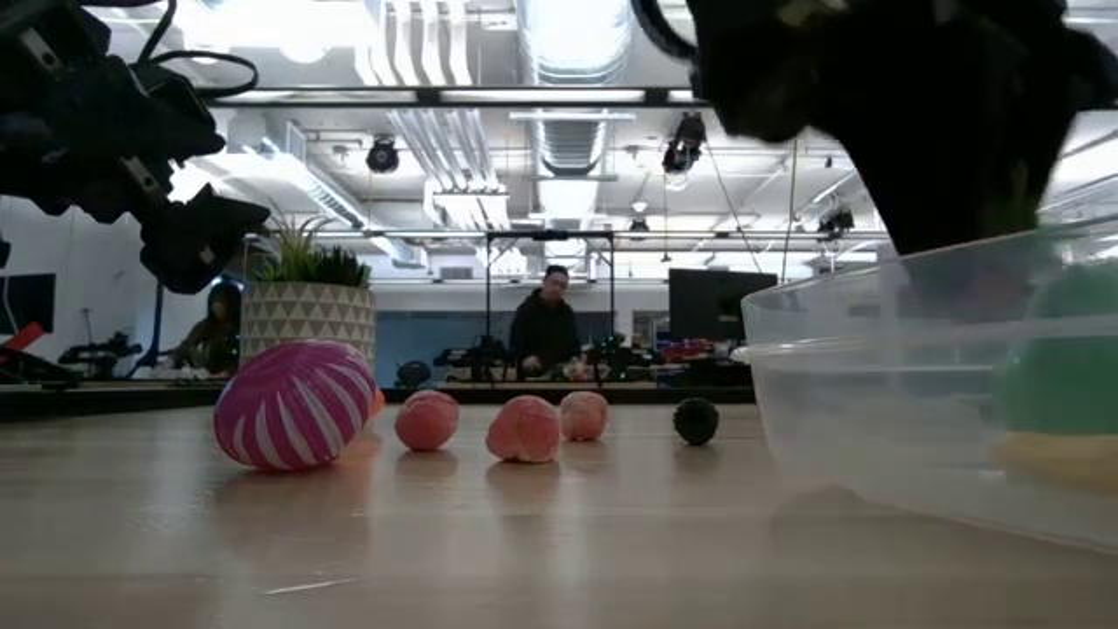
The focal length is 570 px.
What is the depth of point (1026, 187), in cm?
19.0
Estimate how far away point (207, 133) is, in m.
0.41
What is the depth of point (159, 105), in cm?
38.1
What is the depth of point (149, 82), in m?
0.37
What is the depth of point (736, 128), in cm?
25.4
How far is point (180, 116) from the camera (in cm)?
39.4
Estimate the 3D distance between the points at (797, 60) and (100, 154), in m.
0.35
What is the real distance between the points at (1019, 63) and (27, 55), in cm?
45.3
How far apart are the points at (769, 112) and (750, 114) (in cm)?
1.0
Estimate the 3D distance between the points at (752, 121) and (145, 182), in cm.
36.8
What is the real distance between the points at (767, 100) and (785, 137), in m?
0.04
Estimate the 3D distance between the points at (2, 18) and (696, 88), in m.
0.34
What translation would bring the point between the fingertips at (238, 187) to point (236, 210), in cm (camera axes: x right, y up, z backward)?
-1.6, -0.9, -2.6
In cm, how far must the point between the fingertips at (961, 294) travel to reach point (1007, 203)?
3.6
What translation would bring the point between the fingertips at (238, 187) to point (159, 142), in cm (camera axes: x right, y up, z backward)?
-2.7, 1.9, 2.8
